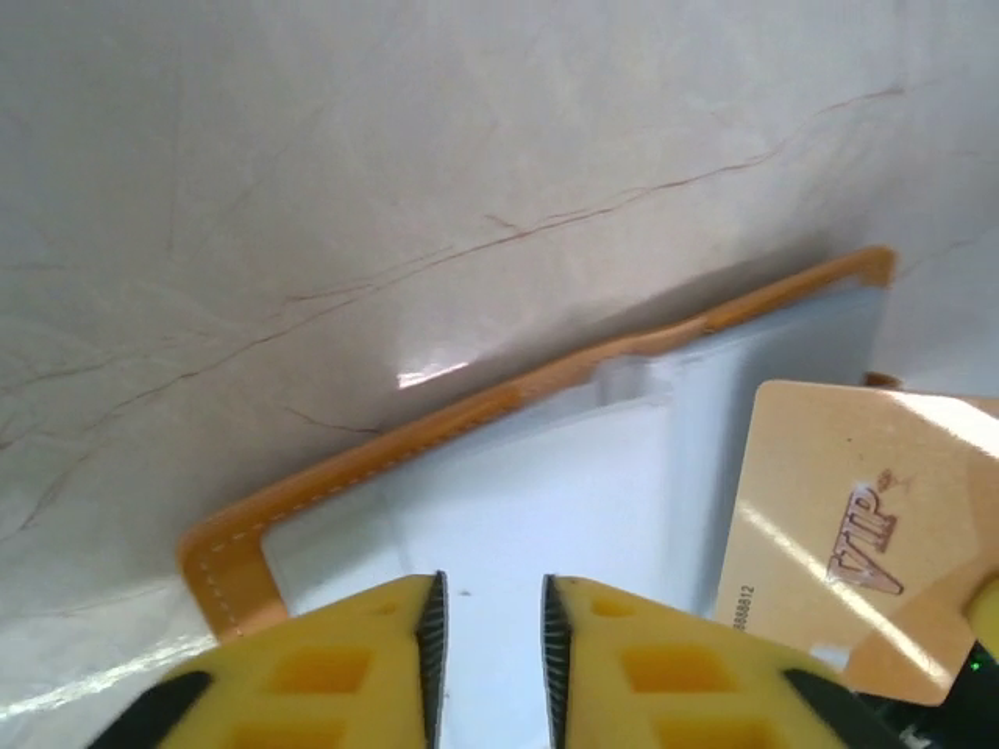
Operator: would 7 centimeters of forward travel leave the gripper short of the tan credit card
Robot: No.
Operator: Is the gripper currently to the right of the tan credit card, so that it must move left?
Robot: No.
